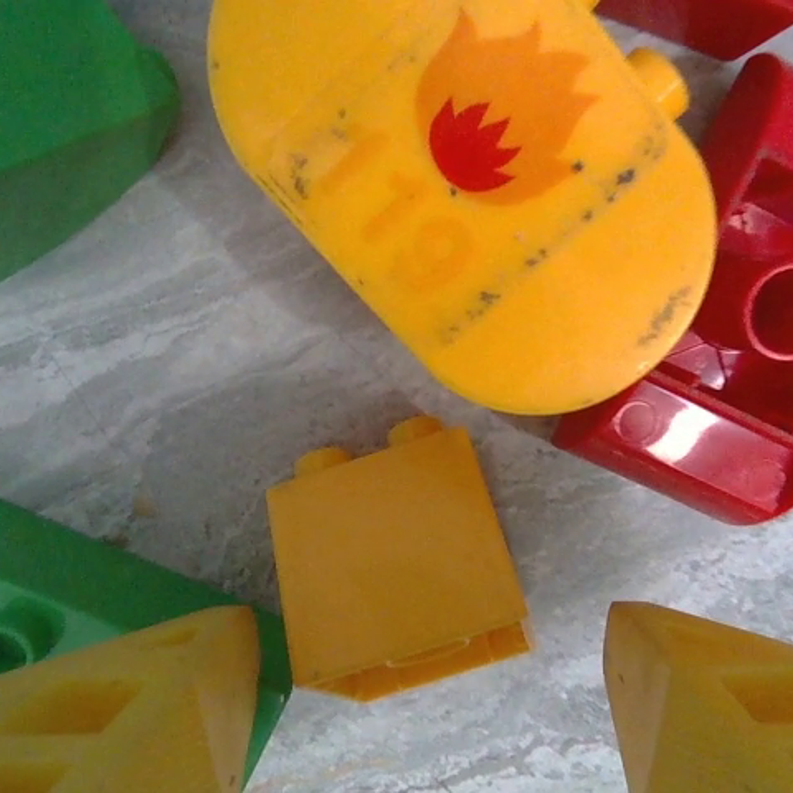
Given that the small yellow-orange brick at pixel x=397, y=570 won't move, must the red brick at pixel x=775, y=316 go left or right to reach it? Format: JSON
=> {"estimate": "left"}
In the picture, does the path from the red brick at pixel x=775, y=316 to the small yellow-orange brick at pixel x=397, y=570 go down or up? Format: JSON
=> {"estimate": "down"}
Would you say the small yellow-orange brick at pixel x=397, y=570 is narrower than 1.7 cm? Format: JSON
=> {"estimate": false}
